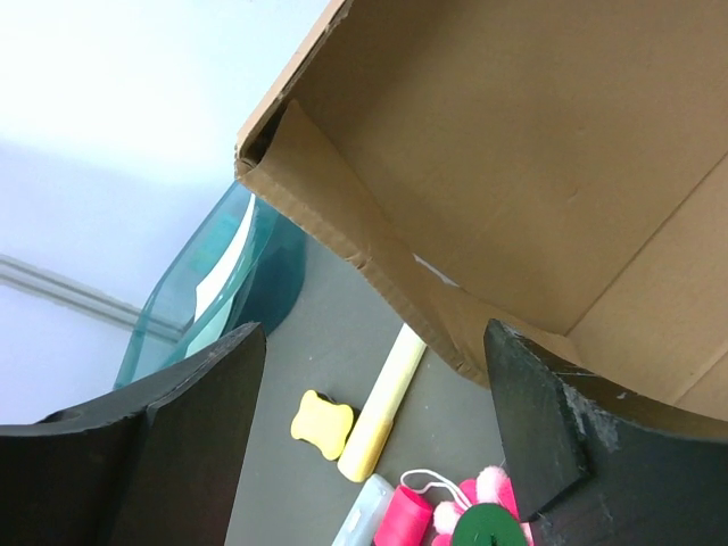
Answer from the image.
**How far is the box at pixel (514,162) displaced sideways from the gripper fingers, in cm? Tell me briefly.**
6.0 cm to the right.

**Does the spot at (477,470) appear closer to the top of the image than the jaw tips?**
No.

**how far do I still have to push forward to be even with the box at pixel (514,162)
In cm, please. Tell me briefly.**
Around 7.6 cm forward.

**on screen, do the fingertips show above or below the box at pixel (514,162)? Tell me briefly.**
The fingertips appear below the box at pixel (514,162) in the camera image.

